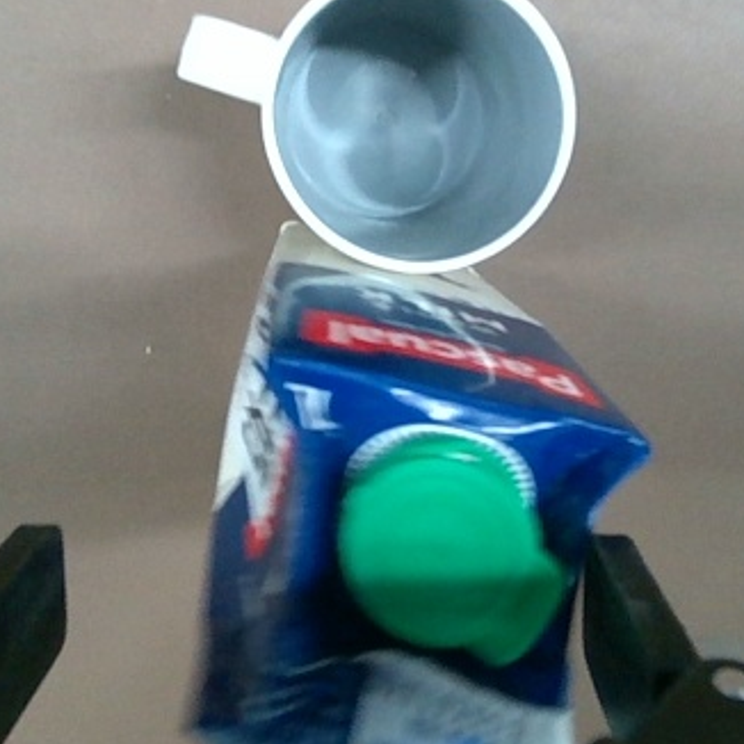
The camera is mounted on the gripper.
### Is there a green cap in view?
yes

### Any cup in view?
yes

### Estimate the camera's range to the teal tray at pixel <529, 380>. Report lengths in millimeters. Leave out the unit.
can't see any teal tray

